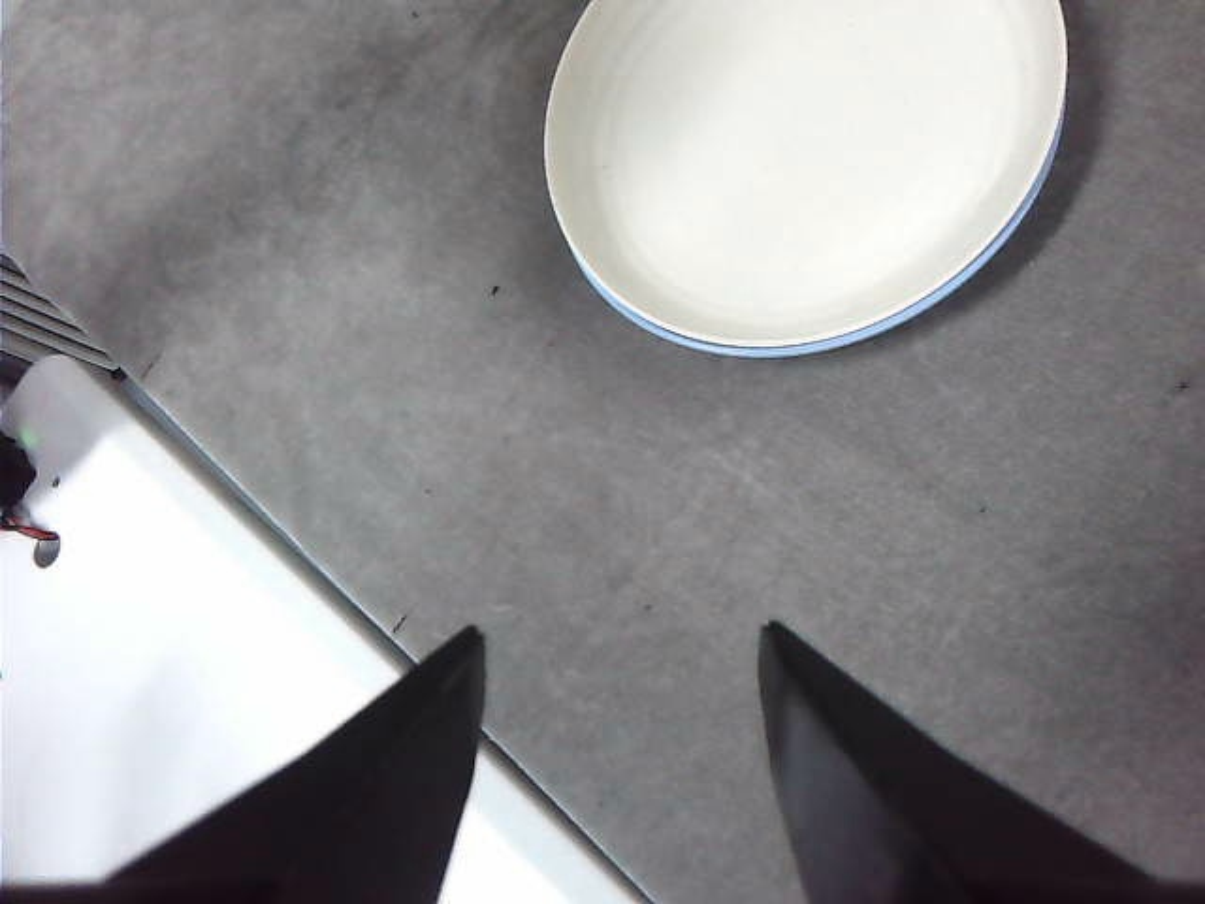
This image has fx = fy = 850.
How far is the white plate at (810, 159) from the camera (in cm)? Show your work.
Actual span ≈ 19.5 cm
Edge pixels: (546, 178), (1045, 178)
Apparent span = 1045 − 546 = 499 px
Distance from the camera = focal length × actual span ÷ apparent span = 850 × 19.5 ÷ 499 = 33.2 cm
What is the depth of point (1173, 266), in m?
0.297
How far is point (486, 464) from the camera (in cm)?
37.7
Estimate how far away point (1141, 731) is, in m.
0.268
